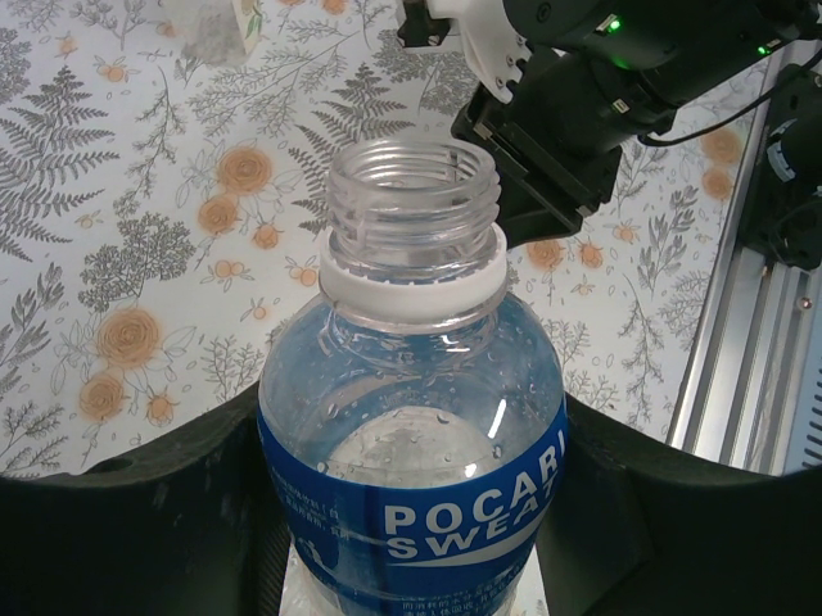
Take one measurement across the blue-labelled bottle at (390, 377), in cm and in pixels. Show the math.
Actual size ≈ 6.9 cm
Edge pixels: (262, 377), (560, 377)
Apparent size = 560 − 262 = 298 px
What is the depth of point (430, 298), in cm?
9.8
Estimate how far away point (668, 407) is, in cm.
37.6
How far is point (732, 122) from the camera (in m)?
0.451
